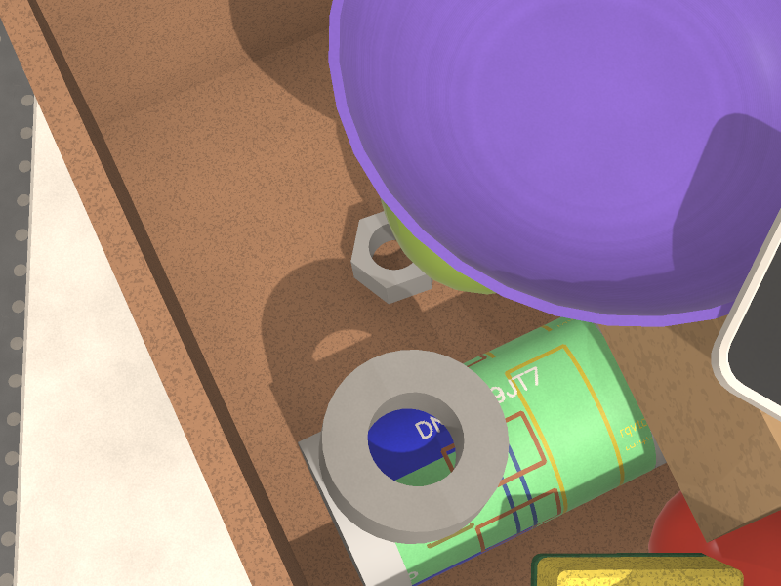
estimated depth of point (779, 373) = 0.389 m
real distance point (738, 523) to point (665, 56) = 0.147 m
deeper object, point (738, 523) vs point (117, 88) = point (117, 88)
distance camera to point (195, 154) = 0.633 m
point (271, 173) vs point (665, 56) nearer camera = point (665, 56)
